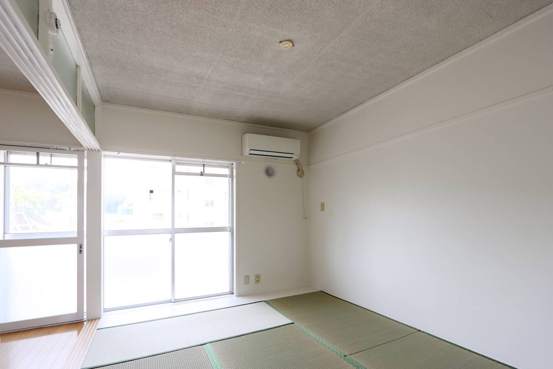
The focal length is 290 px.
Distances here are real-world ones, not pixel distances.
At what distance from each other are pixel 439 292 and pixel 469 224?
2.45 feet

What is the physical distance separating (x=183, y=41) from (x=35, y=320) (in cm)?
344

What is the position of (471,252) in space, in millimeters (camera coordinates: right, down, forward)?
(1731, 603, 2605)

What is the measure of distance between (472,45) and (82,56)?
3.35 m

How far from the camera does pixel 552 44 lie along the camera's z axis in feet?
6.88

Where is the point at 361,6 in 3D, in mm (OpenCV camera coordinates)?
(586, -1231, 2035)

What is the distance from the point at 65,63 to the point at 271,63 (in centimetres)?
166

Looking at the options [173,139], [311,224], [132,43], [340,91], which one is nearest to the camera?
[132,43]

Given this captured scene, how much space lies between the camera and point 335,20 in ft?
7.17

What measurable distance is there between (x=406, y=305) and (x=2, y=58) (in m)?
4.63

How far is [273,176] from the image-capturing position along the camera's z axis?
485cm

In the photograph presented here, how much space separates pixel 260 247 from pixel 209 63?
113 inches

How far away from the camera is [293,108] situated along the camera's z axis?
13.3 feet

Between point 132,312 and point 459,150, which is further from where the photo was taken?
point 132,312

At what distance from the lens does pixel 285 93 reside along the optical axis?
11.7 feet

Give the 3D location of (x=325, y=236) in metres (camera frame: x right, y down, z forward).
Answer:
(0.77, 0.82, 4.63)

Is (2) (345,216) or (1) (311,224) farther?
(1) (311,224)

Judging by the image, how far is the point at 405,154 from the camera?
3.28m

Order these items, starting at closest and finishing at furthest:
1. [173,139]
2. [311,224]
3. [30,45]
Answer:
[30,45]
[173,139]
[311,224]

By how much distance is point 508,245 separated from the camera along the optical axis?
2342mm

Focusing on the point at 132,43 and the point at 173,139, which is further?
the point at 173,139

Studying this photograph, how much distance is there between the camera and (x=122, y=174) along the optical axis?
13.3 ft

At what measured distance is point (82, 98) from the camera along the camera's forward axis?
2896 mm
